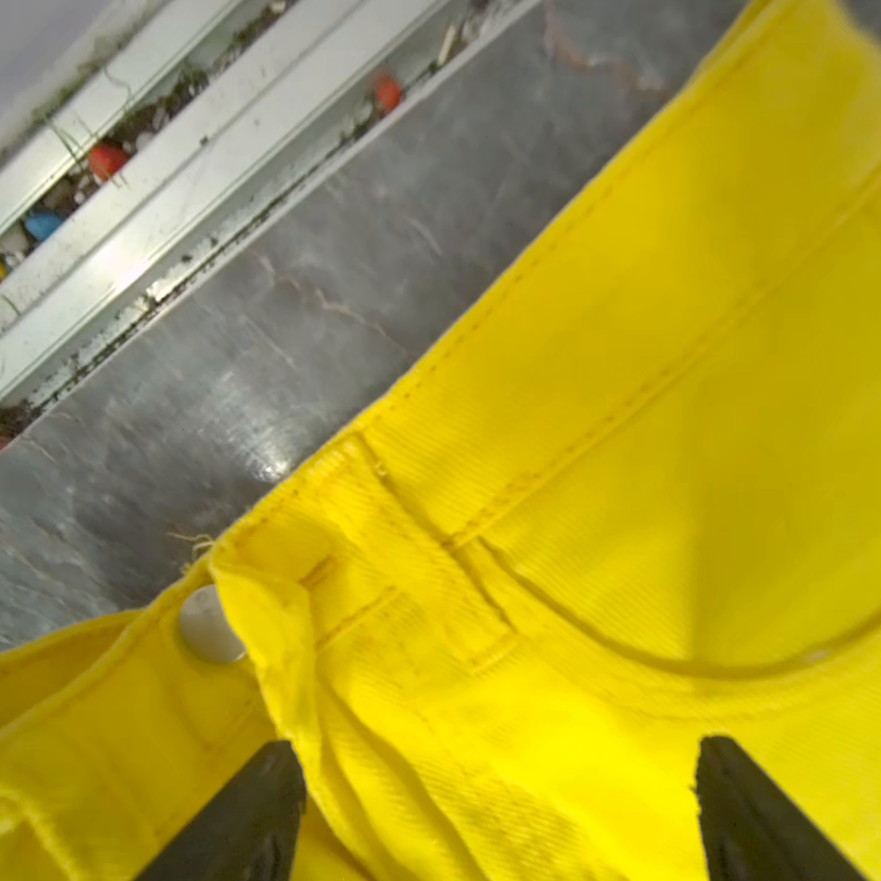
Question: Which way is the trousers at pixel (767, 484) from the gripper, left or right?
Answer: right

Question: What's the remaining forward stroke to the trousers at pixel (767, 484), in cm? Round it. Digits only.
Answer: 4

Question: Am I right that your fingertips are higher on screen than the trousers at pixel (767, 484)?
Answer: no

